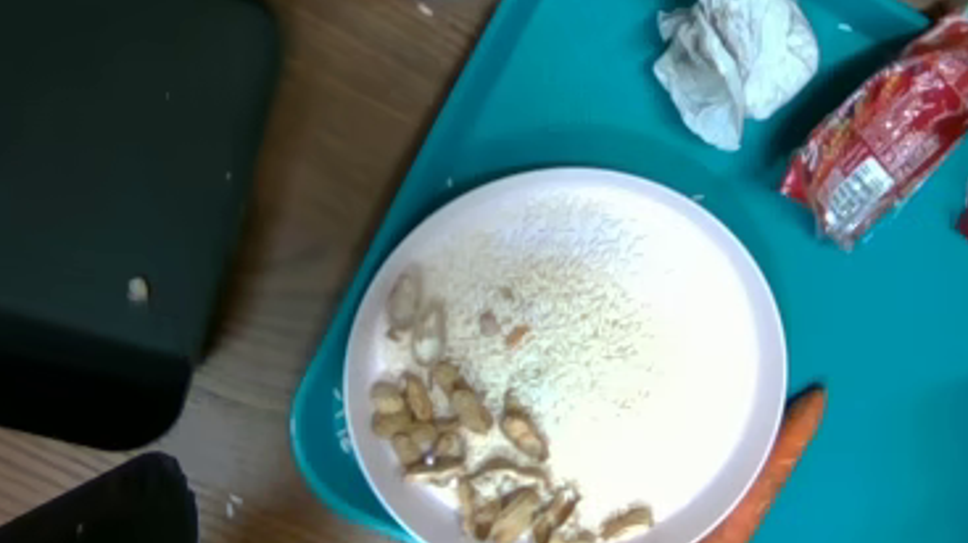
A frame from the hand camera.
Which way must the white tissue move, left or right in the image, to line up with the gripper? Answer in JSON. -> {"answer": "left"}
In what sideways direction, relative to this photo, does the plate near (702, 291) have to be moved to line up with the gripper? Answer in JSON. -> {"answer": "left"}
would sliding the gripper to the right take it further from the red wrapper? Answer in JSON. -> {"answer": false}
To get the red wrapper onto the plate near (702, 291), is the required image direction down or up? Answer in JSON. -> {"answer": "down"}
Does 10 centimetres of forward motion undershoot the white tissue, in terms of where the gripper's fingertips end up? Answer in JSON. -> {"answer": true}
The plate near (702, 291) stays where it is. Does the white tissue need to move up or down in the image to get there? Answer in JSON. -> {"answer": "down"}
